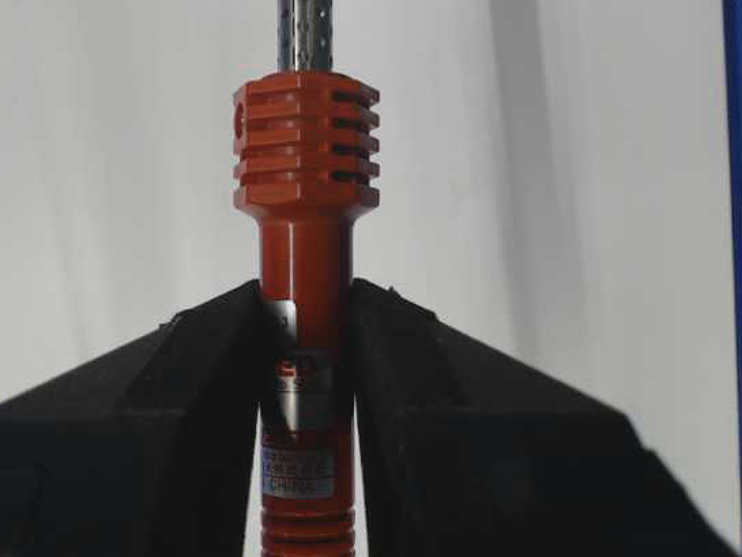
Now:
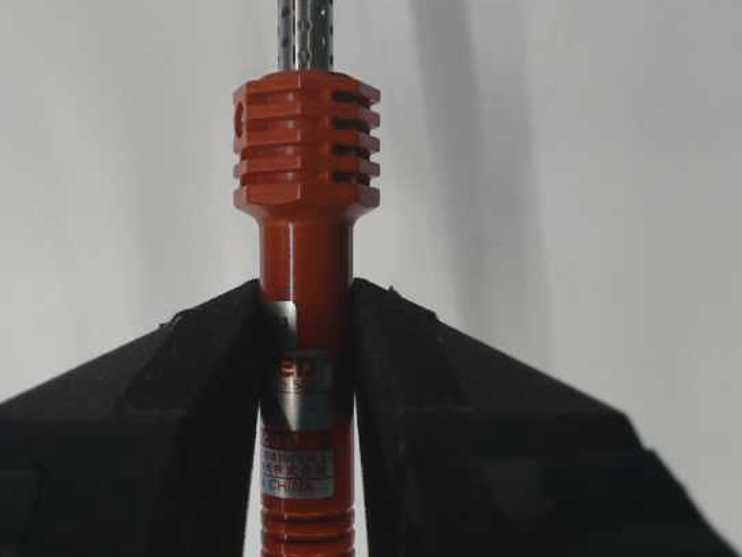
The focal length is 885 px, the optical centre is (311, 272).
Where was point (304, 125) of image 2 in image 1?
moved
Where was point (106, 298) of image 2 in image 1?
[127, 239]
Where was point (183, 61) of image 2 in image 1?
[197, 29]
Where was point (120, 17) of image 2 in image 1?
out of view
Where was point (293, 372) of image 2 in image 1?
moved
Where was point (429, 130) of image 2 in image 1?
[410, 88]
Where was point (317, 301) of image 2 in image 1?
moved
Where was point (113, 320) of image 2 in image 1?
[132, 259]
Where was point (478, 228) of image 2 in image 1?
[454, 175]
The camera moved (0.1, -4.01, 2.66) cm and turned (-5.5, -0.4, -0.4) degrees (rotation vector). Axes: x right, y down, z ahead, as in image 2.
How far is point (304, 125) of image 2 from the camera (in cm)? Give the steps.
Same point in image 1: it moved, so can't triangulate
Estimated depth ~ 14.2 cm
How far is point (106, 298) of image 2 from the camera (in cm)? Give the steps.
Same point in image 1: (127, 239)
Lens distortion: small
With the camera's turn undone = (127, 239) rotated by (5.5, 0.4, 0.4) degrees = (132, 152)
Parallax in y = 152 - 298 = -146 px
Pixels from centre = 152 - 272 = -120 px
Depth = (focal length * move down - pixels from centre * move ahead) / parallax = (885 * (-4.01) - (-120) * 2.66) / (-146) = (-3548.85 - (-319.2)) / (-146) = -3229.65 / (-146) = 22.1 cm
